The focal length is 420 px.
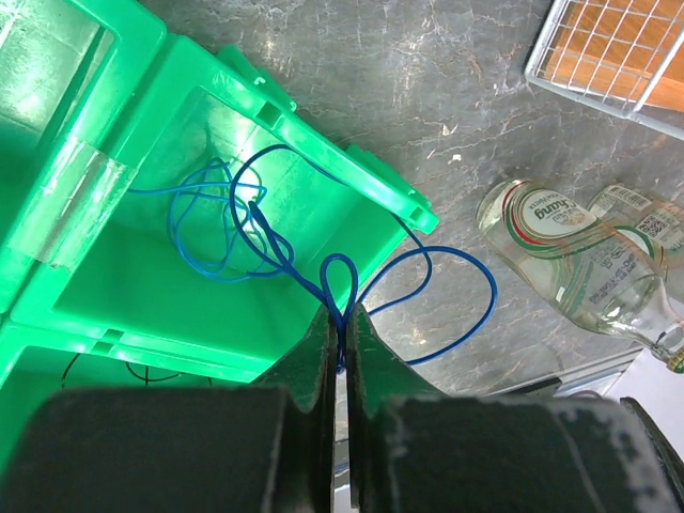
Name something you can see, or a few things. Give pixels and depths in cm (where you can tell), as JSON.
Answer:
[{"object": "thin blue cable", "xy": [493, 299]}, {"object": "green bin", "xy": [128, 273], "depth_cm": 19.7}]

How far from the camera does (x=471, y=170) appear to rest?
310 mm

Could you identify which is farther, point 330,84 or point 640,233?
point 640,233

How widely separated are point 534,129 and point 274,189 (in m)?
0.20

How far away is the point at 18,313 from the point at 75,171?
6.0cm

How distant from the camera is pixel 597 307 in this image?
254 millimetres

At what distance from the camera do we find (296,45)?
210 mm

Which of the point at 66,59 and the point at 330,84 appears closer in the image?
the point at 66,59

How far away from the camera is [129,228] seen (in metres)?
0.23

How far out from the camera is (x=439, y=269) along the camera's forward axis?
36.6 centimetres

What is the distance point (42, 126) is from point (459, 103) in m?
0.23

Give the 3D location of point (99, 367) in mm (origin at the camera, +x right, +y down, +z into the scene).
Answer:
(-160, 70, 267)

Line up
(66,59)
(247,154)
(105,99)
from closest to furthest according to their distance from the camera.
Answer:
(105,99) < (66,59) < (247,154)

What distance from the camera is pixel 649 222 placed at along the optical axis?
0.35 m

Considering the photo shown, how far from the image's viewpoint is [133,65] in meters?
0.12

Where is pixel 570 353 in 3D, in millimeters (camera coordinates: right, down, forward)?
(324, 140, 608)

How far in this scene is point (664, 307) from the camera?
238 millimetres

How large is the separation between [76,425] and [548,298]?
11.68 inches
